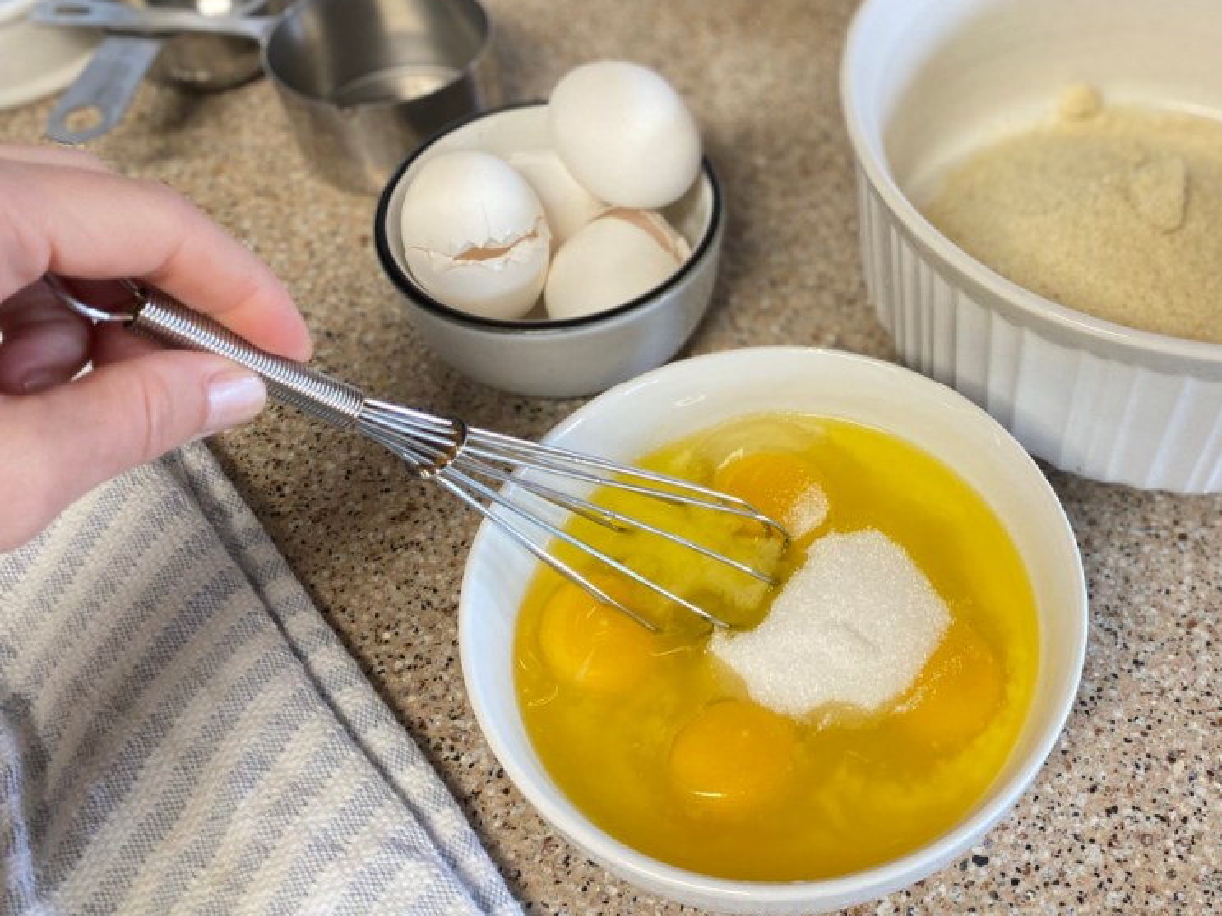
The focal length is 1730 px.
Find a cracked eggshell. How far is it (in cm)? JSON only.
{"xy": [476, 235], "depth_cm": 49.4}
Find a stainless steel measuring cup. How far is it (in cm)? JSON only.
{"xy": [347, 61], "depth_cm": 62.7}
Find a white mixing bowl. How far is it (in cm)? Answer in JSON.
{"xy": [813, 393], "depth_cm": 49.5}
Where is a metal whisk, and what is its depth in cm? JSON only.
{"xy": [462, 453], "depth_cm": 44.8}
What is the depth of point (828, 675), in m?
0.44
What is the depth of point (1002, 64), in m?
0.59
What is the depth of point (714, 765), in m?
0.43
